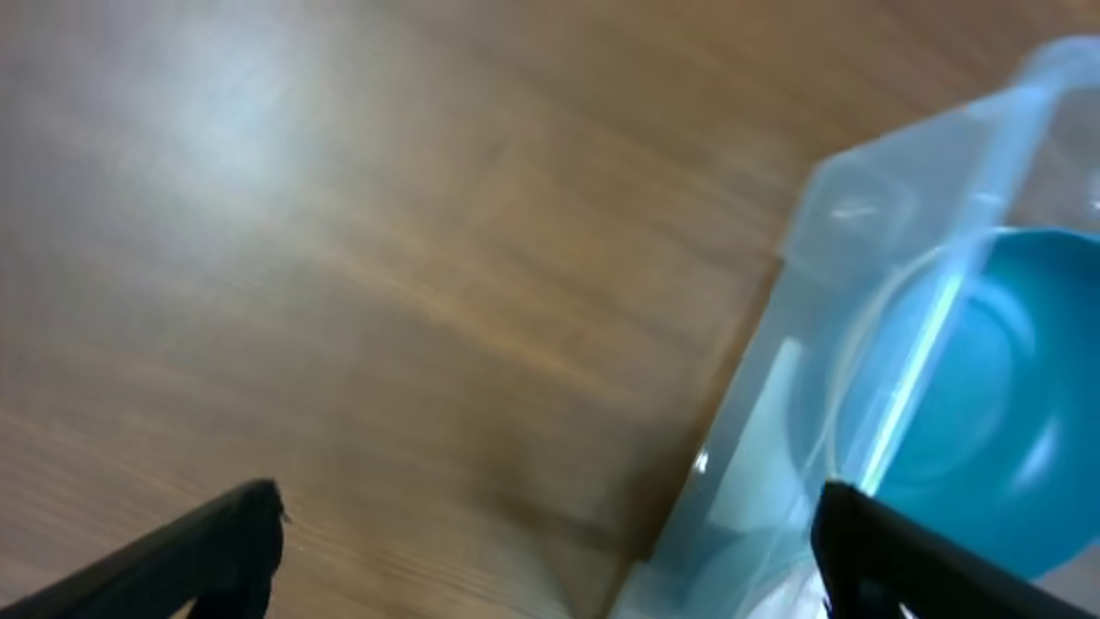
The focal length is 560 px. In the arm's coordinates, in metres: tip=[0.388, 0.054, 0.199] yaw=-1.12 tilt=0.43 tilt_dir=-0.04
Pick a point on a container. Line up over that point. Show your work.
Container: at (922, 207)
Going straight down, the gripper lands at: (467, 342)
Error right in the picture ≈ 0.181 m
Error up in the picture ≈ 0.066 m
Picture right, in the arm's axes = (cos(yaw), sin(yaw)) = (cos(-1.12), sin(-1.12)) = (0.436, -0.900)
Picture up, in the arm's axes = (-sin(yaw), cos(yaw)) = (0.900, 0.436)
Move = error right × picture right + error up × picture up = 0.181 × (0.436, -0.900) + 0.066 × (0.900, 0.436) = (0.138, -0.134) m
New position = tip + move = (0.388, 0.054) + (0.138, -0.134) = (0.526, -0.080) m
Distance to move = √(0.138² + (-0.134)²) = 0.192 m
Lined up already (within 0.02 m)? 0.192 ≥ 0.02, so no
